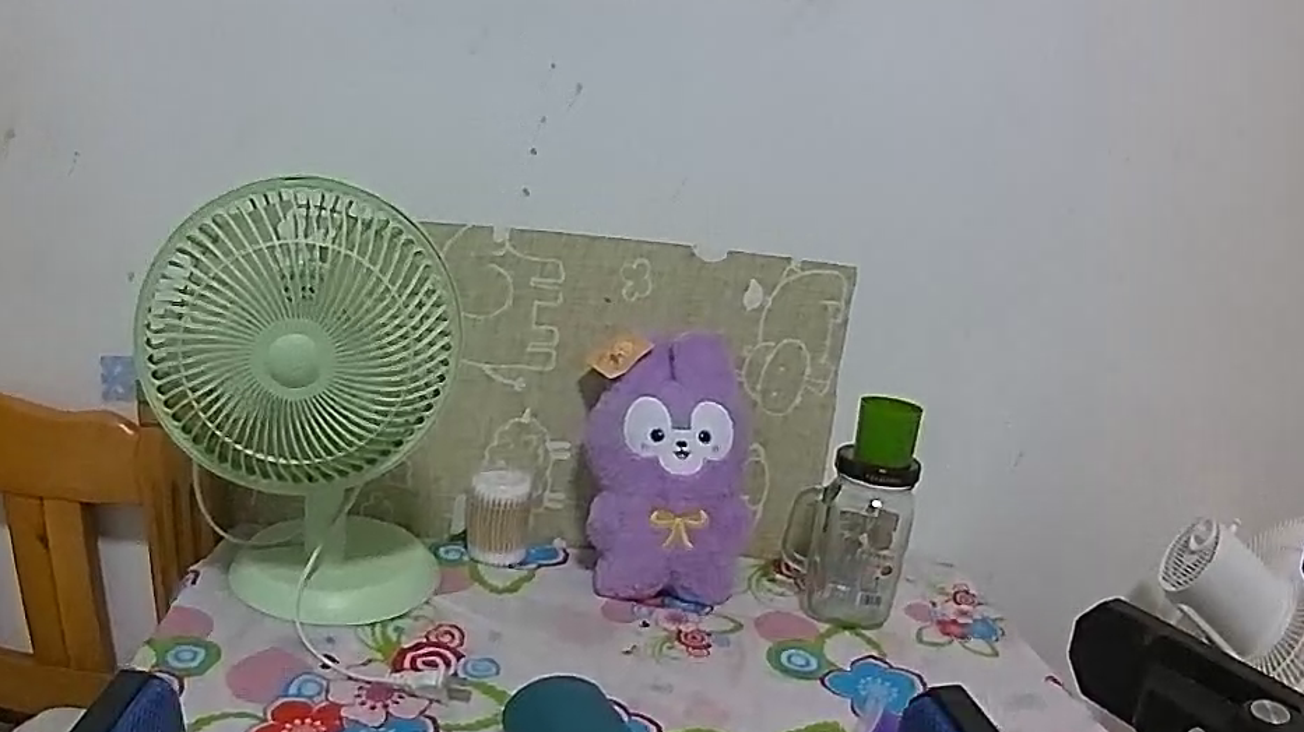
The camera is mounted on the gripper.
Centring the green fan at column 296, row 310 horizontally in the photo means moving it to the right.
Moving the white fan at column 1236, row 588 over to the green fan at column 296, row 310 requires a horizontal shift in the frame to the left.
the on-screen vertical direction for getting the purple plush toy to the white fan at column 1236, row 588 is down
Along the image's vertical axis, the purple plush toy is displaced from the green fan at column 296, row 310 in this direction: down.
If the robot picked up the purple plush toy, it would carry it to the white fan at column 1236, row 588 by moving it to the right in the frame.
